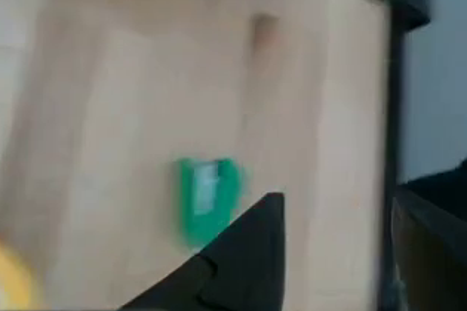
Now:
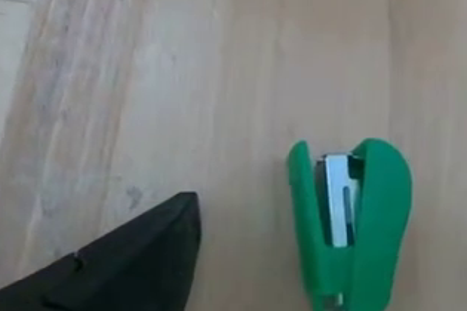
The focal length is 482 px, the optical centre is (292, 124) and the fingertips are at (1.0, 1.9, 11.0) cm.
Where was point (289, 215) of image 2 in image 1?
[176, 199]
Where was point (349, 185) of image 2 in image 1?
[209, 185]
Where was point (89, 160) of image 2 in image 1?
[61, 157]
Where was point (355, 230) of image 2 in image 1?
[209, 209]
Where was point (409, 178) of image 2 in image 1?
[240, 181]
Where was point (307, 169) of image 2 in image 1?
[188, 175]
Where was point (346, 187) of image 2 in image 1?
[207, 186]
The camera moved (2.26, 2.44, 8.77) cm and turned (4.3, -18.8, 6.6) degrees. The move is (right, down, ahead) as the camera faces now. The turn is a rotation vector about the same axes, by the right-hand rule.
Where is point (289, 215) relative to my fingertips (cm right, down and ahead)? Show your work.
Same point in image 1: (176, 199)
Lens distortion: small
Without the rotation = (176, 199) rotated by (-4.3, 18.8, -6.6) degrees = (347, 239)
Shift in x = 347 - 289 = 58 px
Pixels from centre = 347 - 292 = 55 px
Depth = (focal length × move right - pixels from centre × move ahead) / shift = (482 × 2.26 - 55 × 8.77) / 58 = (1089.32 - 482.35) / 58 = 606.97 / 58 = 10.5 cm
Right of the camera = (x - centre x) × depth / focal length = (289 - 292) × 10.5 / 482 = -0.1 cm
Down from the camera = (y - centre y) × depth / focal length = (215 - 124) × 10.5 / 482 = 2.0 cm
From the fingertips = (right, down, depth) - fingertips = (-0.1, 2.0, 10.5) - (1.0, 1.9, 11.0) = (-1.1, 0.1, -0.5) cm
Would the fingertips close on that exact spot? yes
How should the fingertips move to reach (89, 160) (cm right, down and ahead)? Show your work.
Same point in image 1: (61, 157)
Lens distortion: small
Without the rotation = (61, 157) rotated by (-4.3, 18.8, -6.6) degrees = (240, 205)
Shift in x = 240 - 89 = 151 px
Pixels from centre = 240 - 292 = -52 px
Depth = (focal length × move right - pixels from centre × move ahead) / shift = (482 × 2.26 - (-52) × 8.77) / 151 = (1089.32 - (-456.04)) / 151 = 1545.36 / 151 = 10.2 cm
Right of the camera = (x - centre x) × depth / focal length = (89 - 292) × 10.2 / 482 = -4.3 cm
Down from the camera = (y - centre y) × depth / focal length = (160 - 124) × 10.2 / 482 = 0.8 cm
From the fingertips = (right, down, depth) - fingertips = (-4.3, 0.8, 10.2) - (1.0, 1.9, 11.0) = (-5.3, -1.1, -0.8) cm
Would the fingertips close on that exact spot? no
